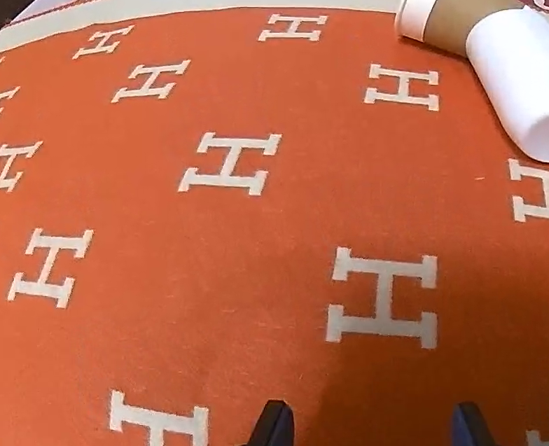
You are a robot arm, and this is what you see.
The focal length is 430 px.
Input: From where this photo was taken, how far away is the point at column 463, row 392? [centimetres] Answer in JSON.
Output: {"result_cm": 15.0}
Input: How far into the scene is the point at column 40, row 94, counting from the camera? [centimetres] Answer in JSON.
Output: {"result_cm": 31.9}
Input: How far is the point at column 456, row 344 from where the picture was taken? [centimetres] Answer in JSON.
Output: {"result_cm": 16.2}
Input: I need to know: is the point at column 245, row 314 over 39cm from the camera? Answer in JSON.
Output: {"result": false}
Input: Which is further off, the point at column 411, row 184 or the point at column 26, row 412? Answer in JSON.
Output: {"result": "point at column 411, row 184"}
Input: Does the point at column 146, row 367 sit beyond the 30cm mark from the camera? Answer in JSON.
Output: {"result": false}
